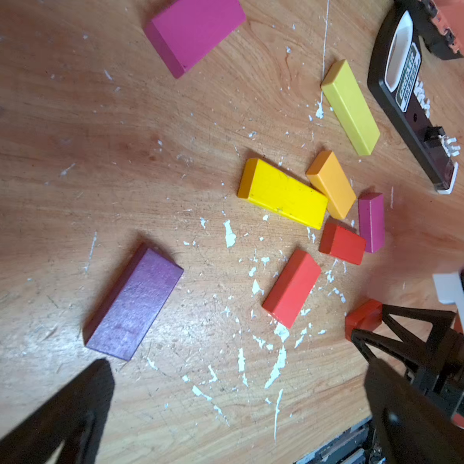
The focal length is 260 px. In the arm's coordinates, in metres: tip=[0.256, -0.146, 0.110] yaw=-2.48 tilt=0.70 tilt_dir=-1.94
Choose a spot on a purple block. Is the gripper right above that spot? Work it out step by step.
Purple block: at (135, 301)
Going straight down, the gripper lands at: (160, 298)
Gap right in the picture ≈ -0.015 m
Gap up in the picture ≈ 0.002 m
Picture right, in the arm's axes = (cos(yaw), sin(yaw)) = (cos(-2.48), sin(-2.48)) = (-0.789, -0.614)
Picture up, in the arm's axes = (-sin(yaw), cos(yaw)) = (0.614, -0.789)
Move = gap right * picture right + gap up * picture up = -0.015 * (-0.789, -0.614) + 0.002 * (0.614, -0.789) = (0.013, 0.008) m
Goal = tip + move = (0.256, -0.146) + (0.013, 0.008) = (0.269, -0.138) m
Length of the move = sqrt(0.013^2 + 0.008^2) = 0.015 m
Lined up (within 0.02 m)? 0.015 < 0.02, so yes
